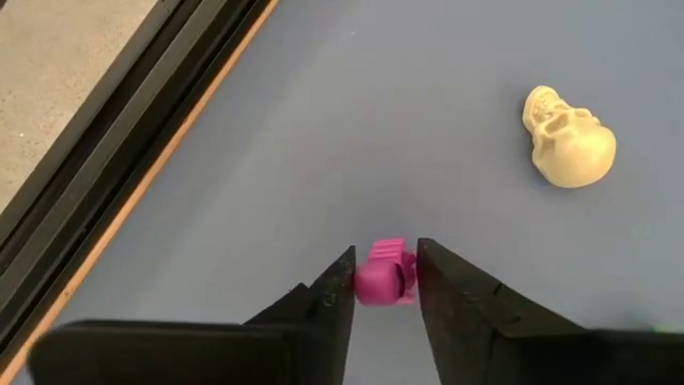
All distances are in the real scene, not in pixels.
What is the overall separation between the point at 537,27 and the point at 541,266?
0.085 m

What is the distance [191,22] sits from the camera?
11.2 centimetres

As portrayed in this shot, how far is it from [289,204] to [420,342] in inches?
2.58

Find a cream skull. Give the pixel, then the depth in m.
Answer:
[570, 139], 0.102 m

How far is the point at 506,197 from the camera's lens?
4.69 inches

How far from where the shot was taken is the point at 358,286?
0.325 feet

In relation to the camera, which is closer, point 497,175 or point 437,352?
point 437,352

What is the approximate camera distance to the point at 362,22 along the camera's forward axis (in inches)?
4.97

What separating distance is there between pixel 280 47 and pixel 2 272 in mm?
120

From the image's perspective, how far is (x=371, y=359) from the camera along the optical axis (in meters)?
0.118

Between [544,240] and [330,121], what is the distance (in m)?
0.085

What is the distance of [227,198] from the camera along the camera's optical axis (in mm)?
124

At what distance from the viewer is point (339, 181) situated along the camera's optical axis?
4.83 inches

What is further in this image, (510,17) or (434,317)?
(510,17)

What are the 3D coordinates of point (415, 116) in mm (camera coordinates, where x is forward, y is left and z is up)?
(123, -25, 28)

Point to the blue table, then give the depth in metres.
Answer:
[353,127], 0.124 metres

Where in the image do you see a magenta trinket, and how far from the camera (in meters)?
(382, 274), 0.096 meters

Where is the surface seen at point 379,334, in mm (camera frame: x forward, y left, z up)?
(118, -12, -47)

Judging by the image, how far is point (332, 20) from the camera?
0.127m
